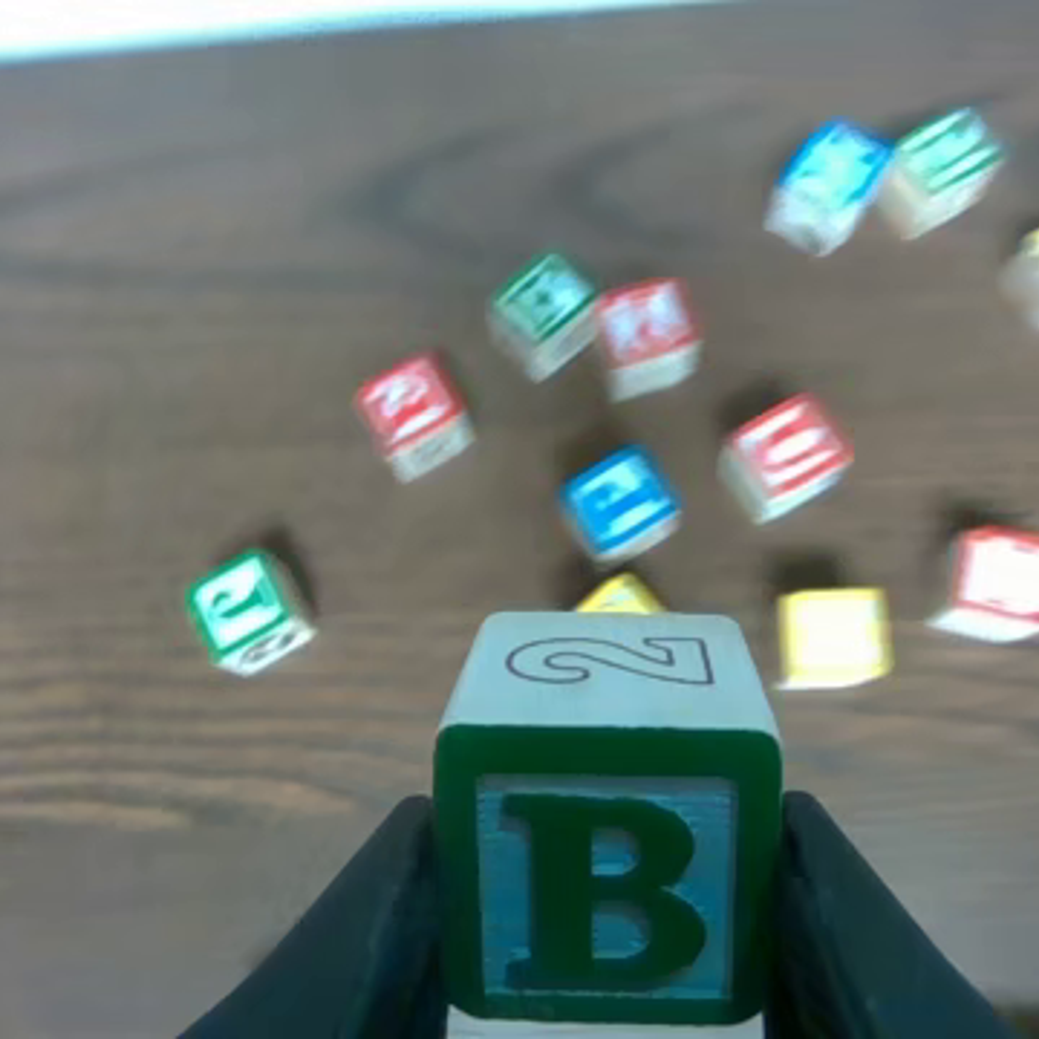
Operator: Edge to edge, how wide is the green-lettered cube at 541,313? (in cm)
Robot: 4.1cm
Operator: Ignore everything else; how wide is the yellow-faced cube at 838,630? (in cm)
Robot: 3.4cm
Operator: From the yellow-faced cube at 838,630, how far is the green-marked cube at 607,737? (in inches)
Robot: 10.0in
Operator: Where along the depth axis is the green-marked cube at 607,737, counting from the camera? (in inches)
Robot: 3.1in
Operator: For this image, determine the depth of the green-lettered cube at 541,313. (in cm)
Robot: 35.6cm
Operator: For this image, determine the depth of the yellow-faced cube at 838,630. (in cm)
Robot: 31.6cm
